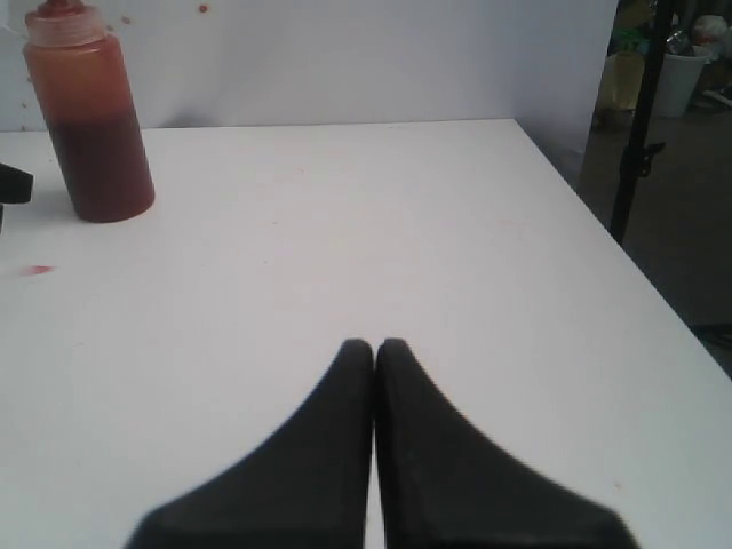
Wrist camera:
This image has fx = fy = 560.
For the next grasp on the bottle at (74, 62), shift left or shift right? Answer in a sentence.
Horizontally, the bottle at (74, 62) is offset from the gripper to the left.

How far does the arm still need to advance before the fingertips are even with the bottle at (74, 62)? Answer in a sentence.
Depth-wise, along the approach, the bottle at (74, 62) lies in front of the fingers by 0.355 m.

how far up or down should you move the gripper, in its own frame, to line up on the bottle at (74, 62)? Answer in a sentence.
In the gripper frame, the bottle at (74, 62)'s up/down displacement from the approach line is 0.058 m up.

